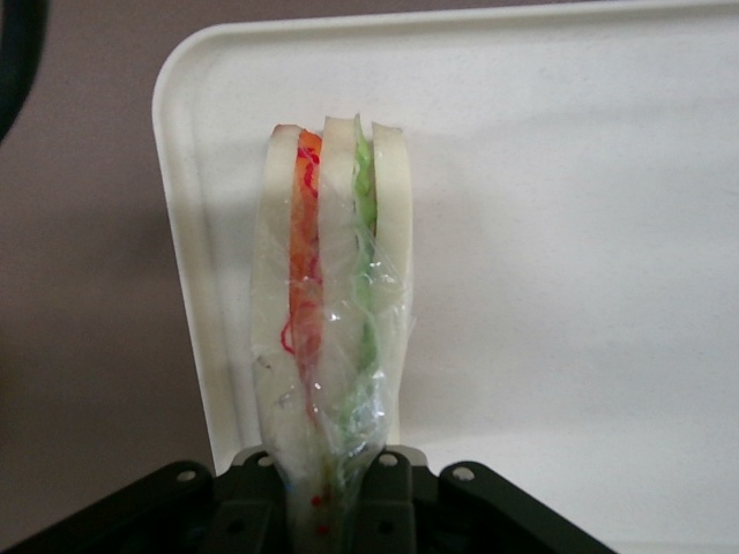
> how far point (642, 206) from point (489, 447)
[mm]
Around 131 millimetres.
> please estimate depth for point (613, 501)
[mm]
227 millimetres.
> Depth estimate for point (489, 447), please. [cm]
Looks like 22.2 centimetres.
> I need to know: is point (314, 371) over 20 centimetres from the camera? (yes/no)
No.
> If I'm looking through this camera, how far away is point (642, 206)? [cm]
18.1 centimetres.
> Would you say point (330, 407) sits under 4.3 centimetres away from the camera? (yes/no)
No.
